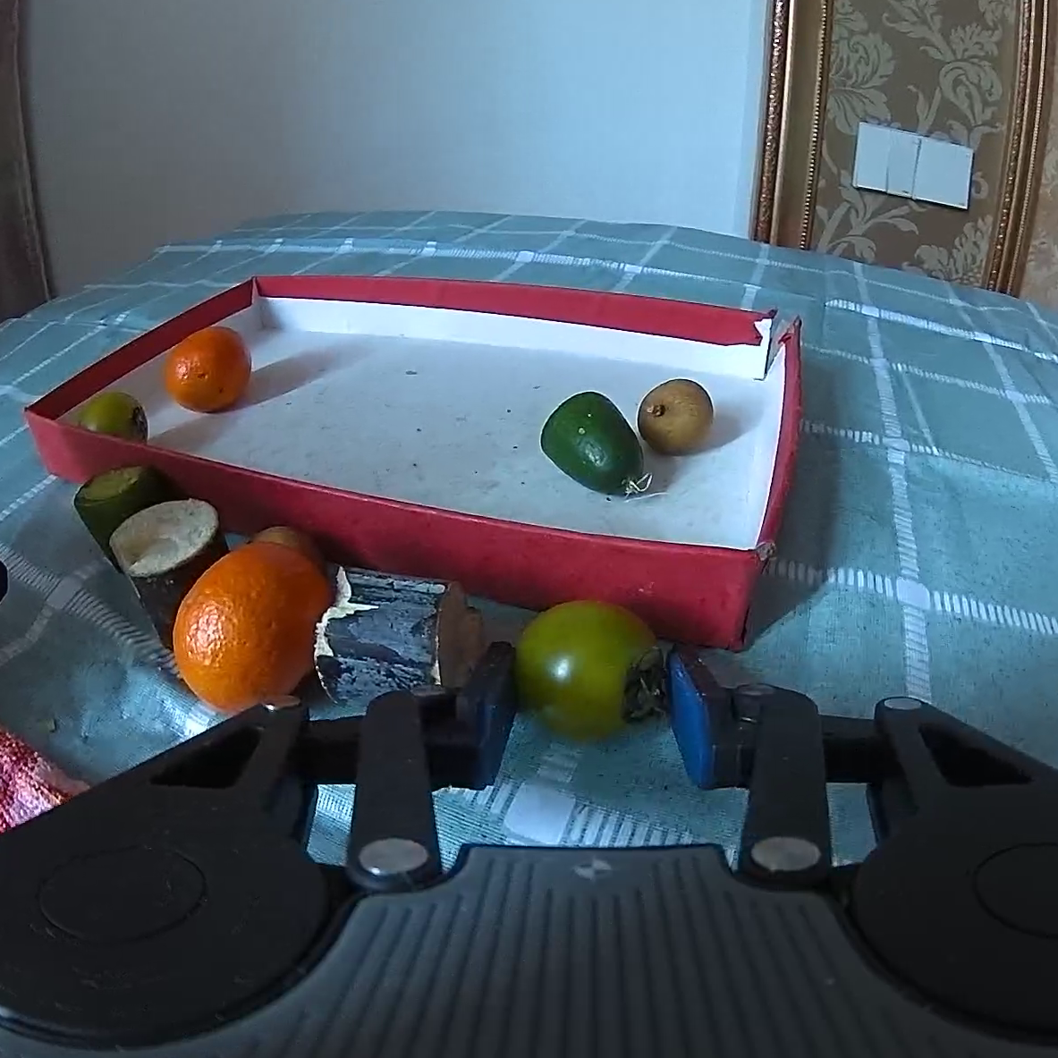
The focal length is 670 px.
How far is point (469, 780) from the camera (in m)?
0.09
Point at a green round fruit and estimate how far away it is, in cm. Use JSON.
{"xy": [588, 666], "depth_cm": 13.7}
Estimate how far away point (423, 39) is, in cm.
74.1
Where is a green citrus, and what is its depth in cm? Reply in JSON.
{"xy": [113, 414], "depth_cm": 22.5}
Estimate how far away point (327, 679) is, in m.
0.14
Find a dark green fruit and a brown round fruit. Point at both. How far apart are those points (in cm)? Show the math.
Dark green fruit: pixel (592, 440), depth: about 22.9 cm
Brown round fruit: pixel (673, 414), depth: about 25.0 cm
Offset in the image plane: about 3.3 cm
Depth offset = 25.0 - 22.9 = 2.1 cm
Total distance = sqrt(offset in the image plane^2 + depth offset^2) = sqrt(3.3^2 + 2.1^2) = 3.9 cm
